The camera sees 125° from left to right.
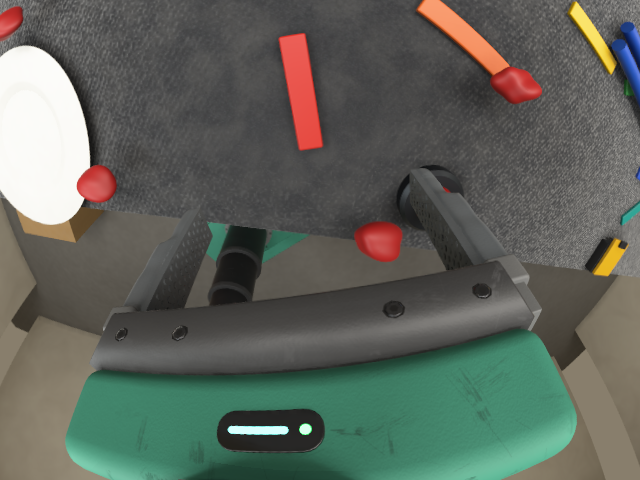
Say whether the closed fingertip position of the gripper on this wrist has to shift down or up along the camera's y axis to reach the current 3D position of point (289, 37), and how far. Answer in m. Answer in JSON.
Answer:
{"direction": "up", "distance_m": 0.215}

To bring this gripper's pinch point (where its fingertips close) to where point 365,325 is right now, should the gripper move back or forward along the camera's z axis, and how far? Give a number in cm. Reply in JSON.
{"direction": "back", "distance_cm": 9.4}

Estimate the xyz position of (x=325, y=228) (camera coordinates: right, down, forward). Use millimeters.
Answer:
(9, -18, 456)

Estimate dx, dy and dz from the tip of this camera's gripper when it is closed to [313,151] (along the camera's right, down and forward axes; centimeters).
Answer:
(-0.1, -9.9, 23.0)

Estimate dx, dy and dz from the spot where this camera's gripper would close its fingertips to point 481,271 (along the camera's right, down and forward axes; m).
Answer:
(0.046, 0.026, -0.089)

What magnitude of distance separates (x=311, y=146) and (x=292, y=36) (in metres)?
0.143

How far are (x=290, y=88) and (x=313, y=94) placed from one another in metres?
0.029

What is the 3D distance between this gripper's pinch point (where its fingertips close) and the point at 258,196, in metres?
0.283

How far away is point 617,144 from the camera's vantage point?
352 millimetres

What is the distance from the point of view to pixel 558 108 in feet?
1.082

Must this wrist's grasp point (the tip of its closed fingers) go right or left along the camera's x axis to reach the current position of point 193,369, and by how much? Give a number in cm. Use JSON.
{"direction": "left", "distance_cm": 1.9}

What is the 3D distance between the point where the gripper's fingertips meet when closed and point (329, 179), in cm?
26.5

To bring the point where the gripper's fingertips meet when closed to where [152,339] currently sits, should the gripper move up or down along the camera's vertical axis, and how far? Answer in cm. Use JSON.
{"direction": "down", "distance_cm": 4.4}

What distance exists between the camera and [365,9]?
27.1cm

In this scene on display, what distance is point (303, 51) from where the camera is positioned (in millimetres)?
294

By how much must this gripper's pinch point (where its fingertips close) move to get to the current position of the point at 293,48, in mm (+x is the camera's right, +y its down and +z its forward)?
(-23, -204, 140)

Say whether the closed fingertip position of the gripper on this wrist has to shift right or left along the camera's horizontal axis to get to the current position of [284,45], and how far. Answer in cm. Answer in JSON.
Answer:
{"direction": "left", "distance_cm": 3.3}

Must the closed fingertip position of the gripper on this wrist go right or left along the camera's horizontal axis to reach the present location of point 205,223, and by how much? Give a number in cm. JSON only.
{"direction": "left", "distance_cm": 5.5}

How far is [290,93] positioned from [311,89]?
0.026m

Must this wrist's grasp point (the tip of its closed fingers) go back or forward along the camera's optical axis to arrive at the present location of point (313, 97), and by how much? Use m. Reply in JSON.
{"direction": "forward", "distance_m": 0.178}
